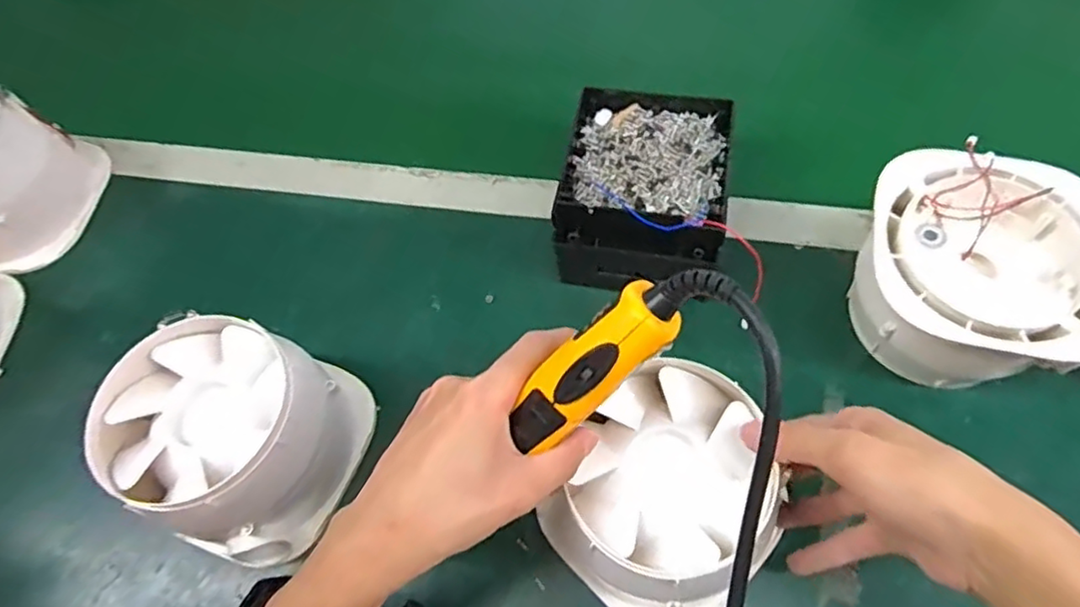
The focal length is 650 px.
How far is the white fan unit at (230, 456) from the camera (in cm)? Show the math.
Edges: (109, 372), (342, 496)
Physical size ≈ 17.1 cm
Size in the image = √((342 - 109)² + (496 - 372)²) = 264 px
Depth = focal length × physical size / size in the image = 650 × 17.1 / 264 = 42.1 cm
